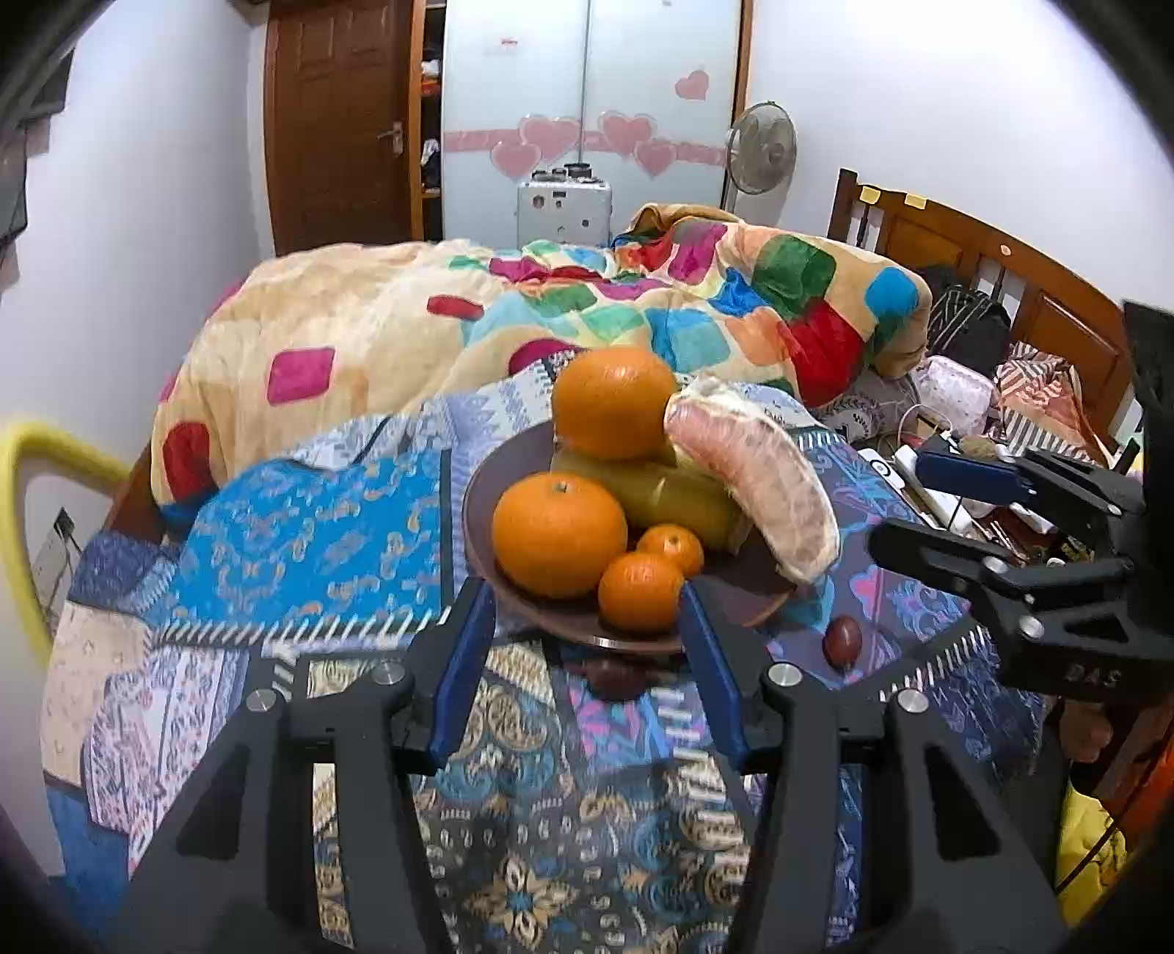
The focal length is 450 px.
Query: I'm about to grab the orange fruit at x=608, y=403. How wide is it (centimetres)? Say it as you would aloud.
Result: Six centimetres
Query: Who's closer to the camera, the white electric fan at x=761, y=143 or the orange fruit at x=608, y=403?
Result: The orange fruit
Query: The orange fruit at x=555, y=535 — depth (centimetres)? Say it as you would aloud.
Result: Nineteen centimetres
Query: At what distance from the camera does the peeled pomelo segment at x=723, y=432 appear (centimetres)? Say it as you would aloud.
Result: Twenty-one centimetres
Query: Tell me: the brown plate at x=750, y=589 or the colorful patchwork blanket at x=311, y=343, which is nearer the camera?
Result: The brown plate
